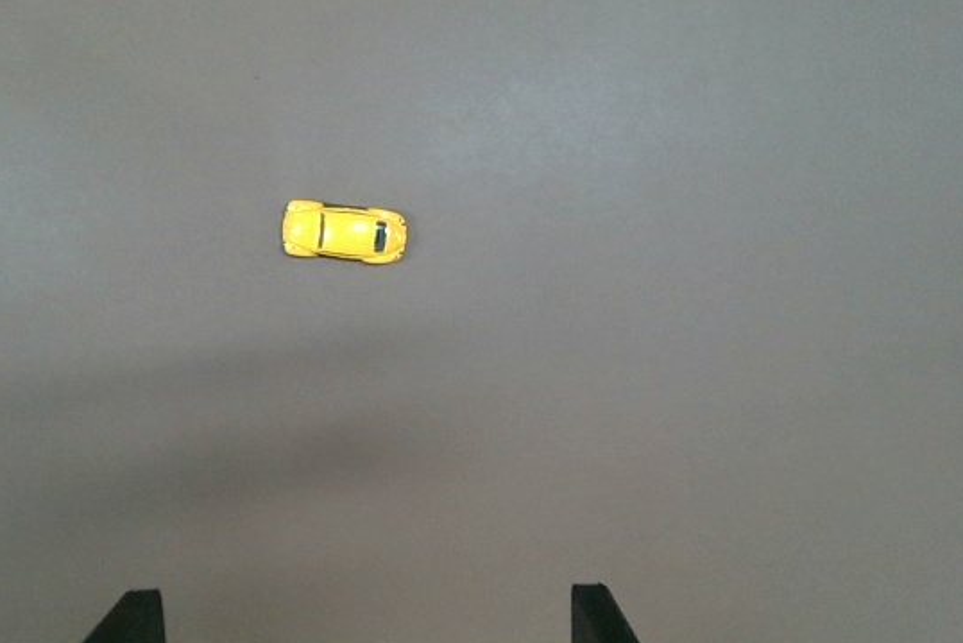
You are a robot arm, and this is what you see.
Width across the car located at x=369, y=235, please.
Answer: 0.04 m.
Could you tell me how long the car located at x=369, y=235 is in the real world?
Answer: 0.10 m.
